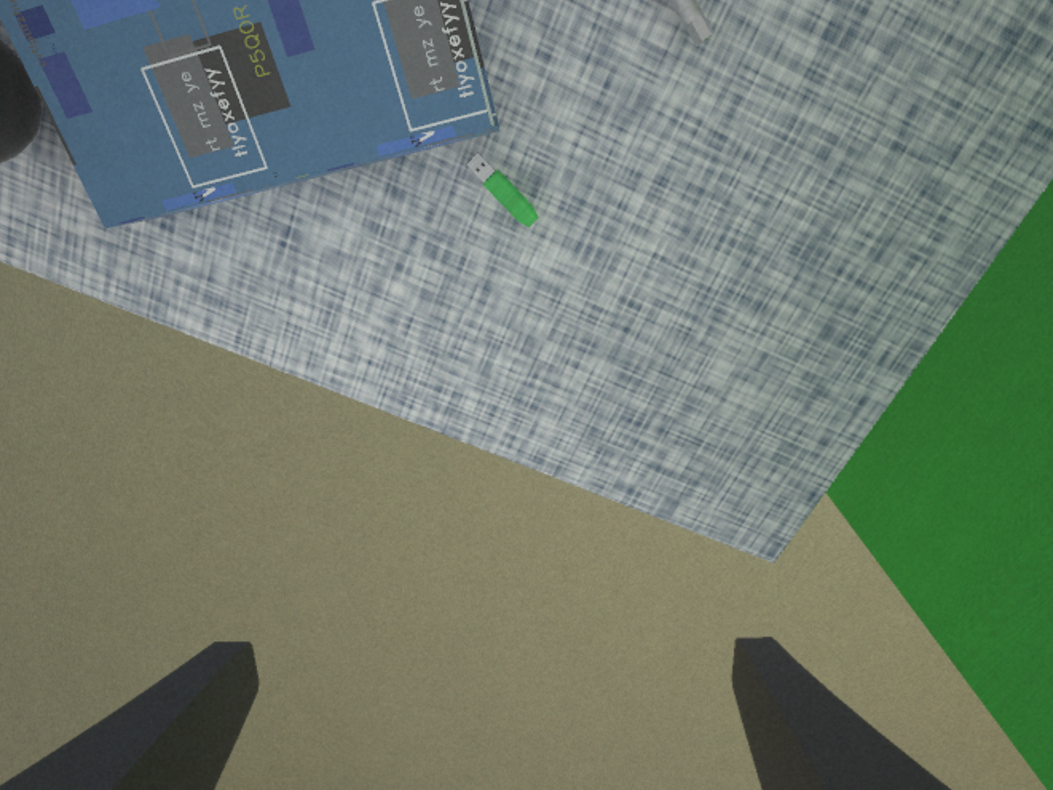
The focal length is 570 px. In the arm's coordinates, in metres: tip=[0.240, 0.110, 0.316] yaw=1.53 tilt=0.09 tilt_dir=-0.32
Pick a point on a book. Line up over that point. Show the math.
Book: pixel (236, 53)
Where the gripper would land: (543, 295)
Gap right in the picture ≈ -0.127 m
Gap up in the picture ≈ 0.115 m
Picture right, in the arm's axes = (cos(yaw), sin(yaw)) = (cos(1.53), sin(1.53)) = (0.041, 0.999)
Picture up, in the arm's axes = (-sin(yaw), cos(yaw)) = (-0.999, 0.041)
Move = gap right * picture right + gap up * picture up = -0.127 * (0.041, 0.999) + 0.115 * (-0.999, 0.041) = (-0.120, -0.122) m
Target = tip + move = (0.240, 0.110) + (-0.120, -0.122) = (0.120, -0.012) m
Distance to move = sqrt((-0.120)^2 + (-0.122)^2) = 0.171 m
Lined up before moving (within 0.02 m)? 0.171 >= 0.02, so no
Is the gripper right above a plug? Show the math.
Plug: pixel (503, 190)
Where the gripper would land: (543, 295)
Gap right in the picture ≈ -0.018 m
Gap up in the picture ≈ 0.056 m
Picture right, in the arm's axes = (cos(yaw), sin(yaw)) = (cos(1.53), sin(1.53)) = (0.041, 0.999)
Picture up, in the arm's axes = (-sin(yaw), cos(yaw)) = (-0.999, 0.041)
Move = gap right * picture right + gap up * picture up = -0.018 * (0.041, 0.999) + 0.056 * (-0.999, 0.041) = (-0.057, -0.016) m
Target = tip + move = (0.240, 0.110) + (-0.057, -0.016) = (0.183, 0.094) m
Distance to move = sqrt((-0.057)^2 + (-0.016)^2) = 0.059 m
Lined up (within 0.02 m)? 0.059 >= 0.02, so no
